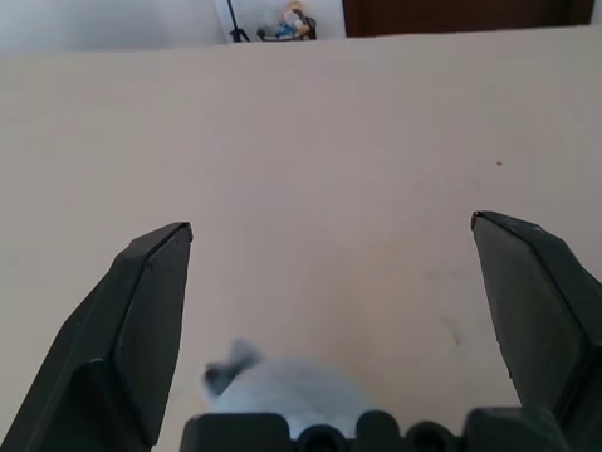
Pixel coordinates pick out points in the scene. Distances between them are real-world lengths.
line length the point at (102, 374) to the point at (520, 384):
8 cm.
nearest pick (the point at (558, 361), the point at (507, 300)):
The point at (558, 361).
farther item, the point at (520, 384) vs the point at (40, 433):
The point at (520, 384).
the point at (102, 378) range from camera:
8 cm.
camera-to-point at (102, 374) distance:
8 cm.
